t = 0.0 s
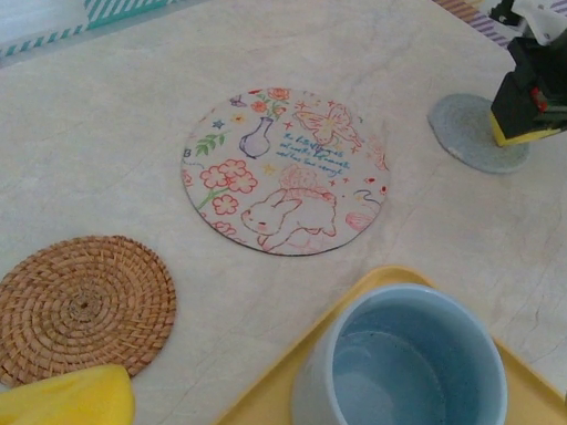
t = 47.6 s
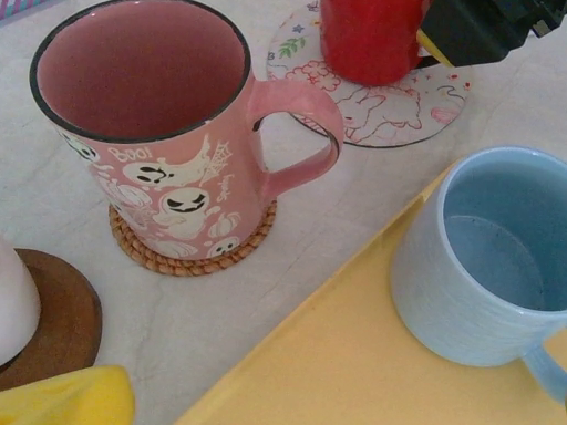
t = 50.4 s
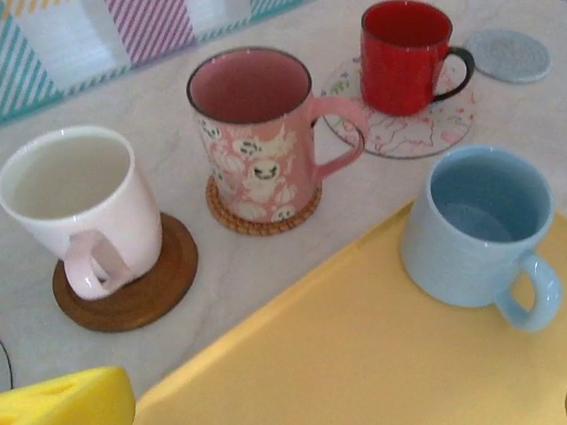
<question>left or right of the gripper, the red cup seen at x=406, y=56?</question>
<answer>right</answer>
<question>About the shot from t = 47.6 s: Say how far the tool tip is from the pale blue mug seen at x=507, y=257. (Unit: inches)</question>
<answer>8.5 inches</answer>
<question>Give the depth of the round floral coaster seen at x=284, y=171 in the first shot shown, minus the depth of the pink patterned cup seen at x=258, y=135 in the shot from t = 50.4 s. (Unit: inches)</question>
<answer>2.9 inches</answer>
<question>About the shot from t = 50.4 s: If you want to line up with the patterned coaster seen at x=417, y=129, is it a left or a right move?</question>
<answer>right</answer>
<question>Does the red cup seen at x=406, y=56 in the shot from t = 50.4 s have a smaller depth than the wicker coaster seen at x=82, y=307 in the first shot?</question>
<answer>no</answer>
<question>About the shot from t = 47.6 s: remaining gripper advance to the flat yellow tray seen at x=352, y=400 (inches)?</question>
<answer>4.1 inches</answer>
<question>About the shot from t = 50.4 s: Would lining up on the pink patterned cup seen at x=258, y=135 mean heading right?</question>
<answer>no</answer>
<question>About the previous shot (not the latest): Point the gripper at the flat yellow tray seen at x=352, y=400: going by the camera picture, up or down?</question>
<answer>down</answer>
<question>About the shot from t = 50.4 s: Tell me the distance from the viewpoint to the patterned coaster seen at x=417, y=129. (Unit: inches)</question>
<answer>18.1 inches</answer>
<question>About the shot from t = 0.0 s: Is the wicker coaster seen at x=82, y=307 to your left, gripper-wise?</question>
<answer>yes</answer>
